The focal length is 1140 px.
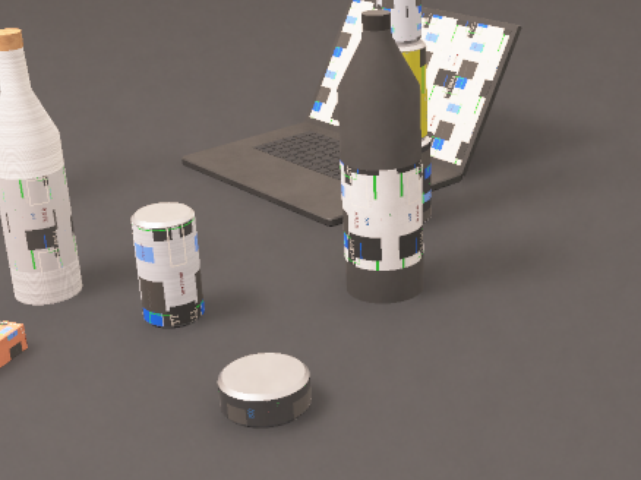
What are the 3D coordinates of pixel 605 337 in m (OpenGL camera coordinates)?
(0.290, -0.099, -1.152)

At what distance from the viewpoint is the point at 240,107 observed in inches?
78.03

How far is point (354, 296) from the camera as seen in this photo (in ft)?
4.154

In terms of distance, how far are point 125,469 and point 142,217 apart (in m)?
0.303

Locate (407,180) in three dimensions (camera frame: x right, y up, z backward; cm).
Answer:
(9.2, 6.3, -120.3)

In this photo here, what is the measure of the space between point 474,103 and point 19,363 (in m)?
0.746

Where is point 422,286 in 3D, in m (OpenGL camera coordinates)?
(0.114, -0.052, -1.273)

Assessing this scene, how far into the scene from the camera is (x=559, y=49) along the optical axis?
2.254m

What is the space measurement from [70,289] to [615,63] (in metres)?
1.240

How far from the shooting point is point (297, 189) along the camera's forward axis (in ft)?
5.118

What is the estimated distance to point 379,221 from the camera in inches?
47.73

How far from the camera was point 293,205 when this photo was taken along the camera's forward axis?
4.954 feet

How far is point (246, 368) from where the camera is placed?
1.064m

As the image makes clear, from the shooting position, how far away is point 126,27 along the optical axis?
2627 millimetres

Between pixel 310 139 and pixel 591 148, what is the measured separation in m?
0.426

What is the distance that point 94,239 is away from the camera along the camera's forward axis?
146.5cm
